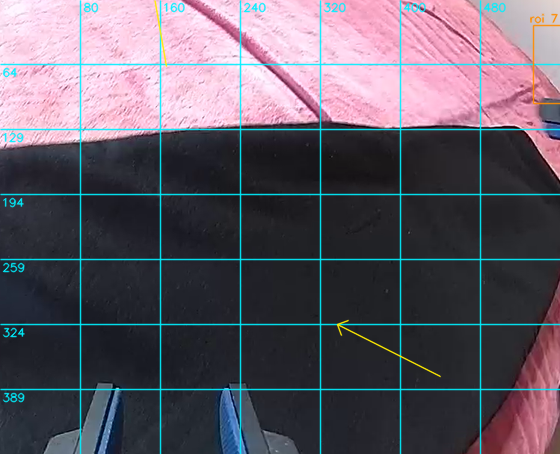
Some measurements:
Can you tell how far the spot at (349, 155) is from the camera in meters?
0.255
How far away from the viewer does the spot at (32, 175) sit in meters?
0.154
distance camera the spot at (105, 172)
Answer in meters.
0.171
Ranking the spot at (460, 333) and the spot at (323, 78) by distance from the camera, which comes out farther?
spot at (323, 78)
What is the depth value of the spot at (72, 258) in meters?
0.149
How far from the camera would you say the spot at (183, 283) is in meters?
0.170
